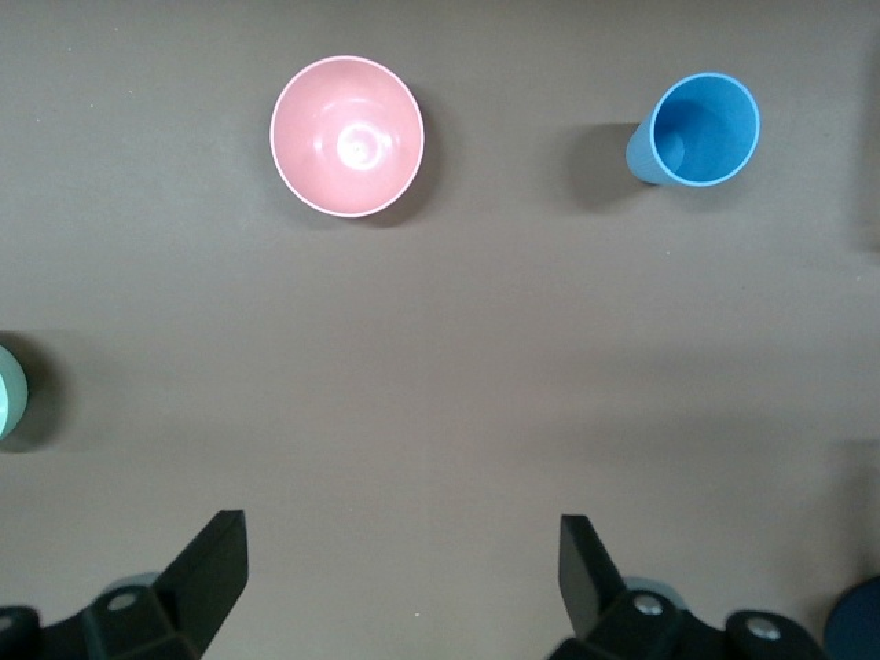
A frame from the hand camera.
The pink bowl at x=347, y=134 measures 136 mm across.
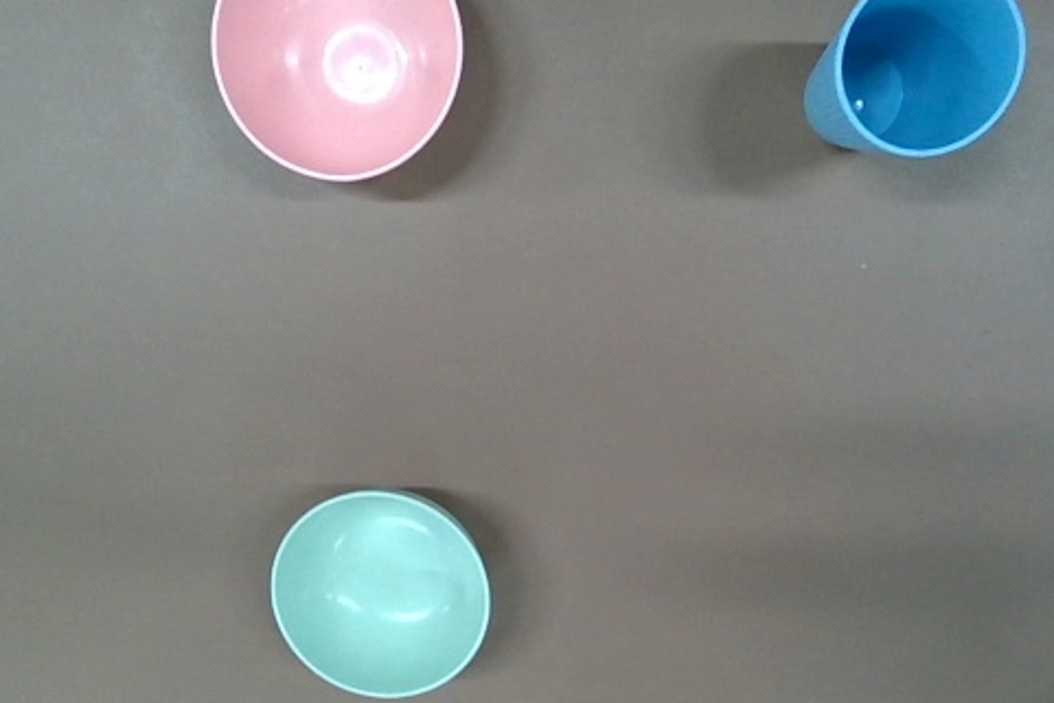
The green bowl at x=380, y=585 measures 135 mm across.
